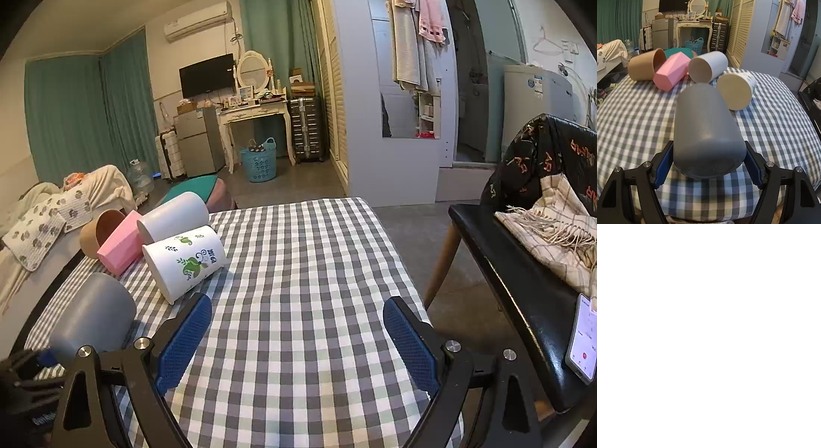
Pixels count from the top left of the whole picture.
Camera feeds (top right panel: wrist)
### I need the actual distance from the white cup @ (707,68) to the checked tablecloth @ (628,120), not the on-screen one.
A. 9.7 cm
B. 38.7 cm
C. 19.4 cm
C. 19.4 cm

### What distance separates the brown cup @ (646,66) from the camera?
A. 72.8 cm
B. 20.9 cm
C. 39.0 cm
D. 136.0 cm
B. 20.9 cm

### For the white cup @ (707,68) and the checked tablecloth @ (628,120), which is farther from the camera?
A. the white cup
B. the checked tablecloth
A. the white cup

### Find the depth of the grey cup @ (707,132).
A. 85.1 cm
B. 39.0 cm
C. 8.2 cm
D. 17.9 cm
C. 8.2 cm

